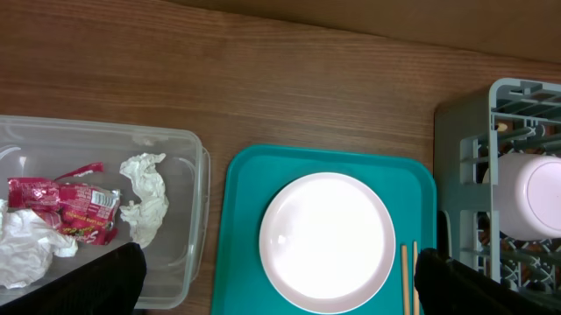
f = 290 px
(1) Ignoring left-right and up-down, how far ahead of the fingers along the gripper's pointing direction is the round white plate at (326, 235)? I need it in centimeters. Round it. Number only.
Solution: 24
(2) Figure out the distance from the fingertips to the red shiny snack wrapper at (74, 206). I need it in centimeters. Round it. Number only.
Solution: 38
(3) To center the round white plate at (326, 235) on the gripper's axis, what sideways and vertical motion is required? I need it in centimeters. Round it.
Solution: right: 6; down: 20
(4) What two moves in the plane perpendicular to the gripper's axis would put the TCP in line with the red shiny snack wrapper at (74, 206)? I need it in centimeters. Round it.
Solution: left: 27; down: 15
